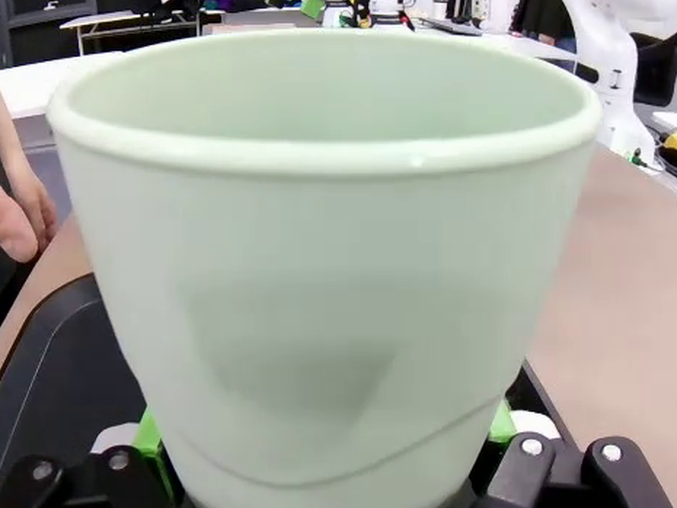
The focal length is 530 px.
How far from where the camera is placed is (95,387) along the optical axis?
23.8 centimetres

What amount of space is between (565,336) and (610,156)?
0.368 meters

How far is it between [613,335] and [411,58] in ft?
0.793

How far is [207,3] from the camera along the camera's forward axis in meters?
3.652

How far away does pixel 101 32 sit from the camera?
143.31 inches

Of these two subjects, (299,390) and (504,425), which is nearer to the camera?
(299,390)

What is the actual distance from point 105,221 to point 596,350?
0.280 meters

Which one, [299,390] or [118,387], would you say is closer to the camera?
[299,390]

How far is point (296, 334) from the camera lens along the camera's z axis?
5.9cm

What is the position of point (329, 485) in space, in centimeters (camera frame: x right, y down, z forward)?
(-0.1, 3.7, 7.8)

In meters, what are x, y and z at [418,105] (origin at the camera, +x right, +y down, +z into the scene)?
(0.018, -0.033, 0.113)

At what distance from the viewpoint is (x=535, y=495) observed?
0.278 feet

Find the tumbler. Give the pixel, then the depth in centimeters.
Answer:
(325, 280), 5.5 centimeters

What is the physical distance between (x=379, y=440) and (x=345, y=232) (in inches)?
1.42

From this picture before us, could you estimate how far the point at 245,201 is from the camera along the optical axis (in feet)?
0.164

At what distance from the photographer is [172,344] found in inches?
2.58

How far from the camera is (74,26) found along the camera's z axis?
353.4cm
